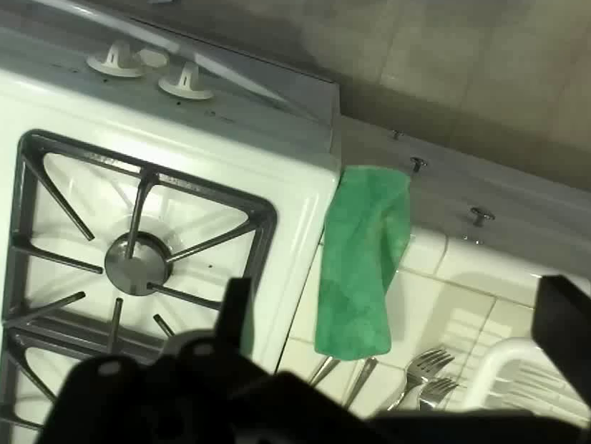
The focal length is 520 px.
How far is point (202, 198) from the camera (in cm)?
52.5
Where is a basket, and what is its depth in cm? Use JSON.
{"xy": [492, 364], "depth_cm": 43.8}
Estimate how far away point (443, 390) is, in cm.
57.2
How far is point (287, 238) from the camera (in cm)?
53.8
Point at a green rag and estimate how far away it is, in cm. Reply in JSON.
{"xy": [363, 263], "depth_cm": 50.5}
